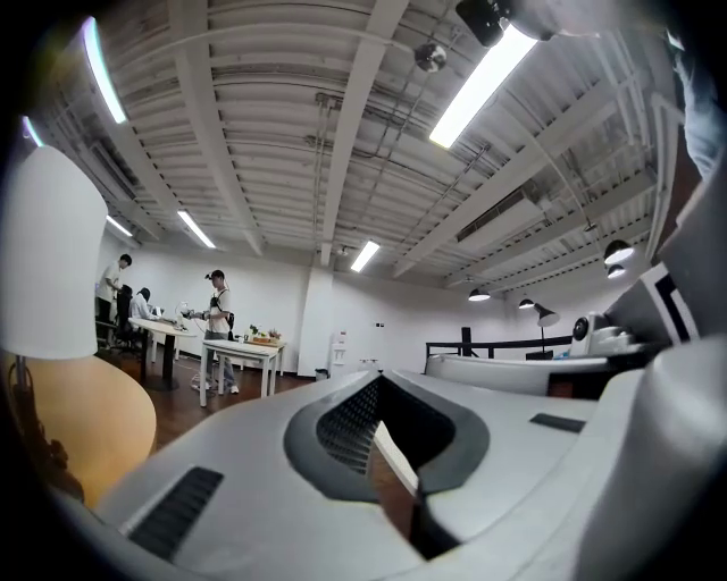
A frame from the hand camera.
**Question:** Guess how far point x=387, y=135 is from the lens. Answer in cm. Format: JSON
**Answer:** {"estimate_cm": 149.6}

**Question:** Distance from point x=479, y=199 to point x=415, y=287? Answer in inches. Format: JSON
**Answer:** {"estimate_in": 122.7}

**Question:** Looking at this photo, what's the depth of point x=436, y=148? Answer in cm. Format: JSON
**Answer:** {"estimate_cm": 158.4}

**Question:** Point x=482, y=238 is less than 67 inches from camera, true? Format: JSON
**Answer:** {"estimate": false}

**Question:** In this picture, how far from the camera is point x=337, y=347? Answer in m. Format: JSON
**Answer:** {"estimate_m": 3.432}

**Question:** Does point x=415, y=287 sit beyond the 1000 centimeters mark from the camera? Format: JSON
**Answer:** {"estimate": false}

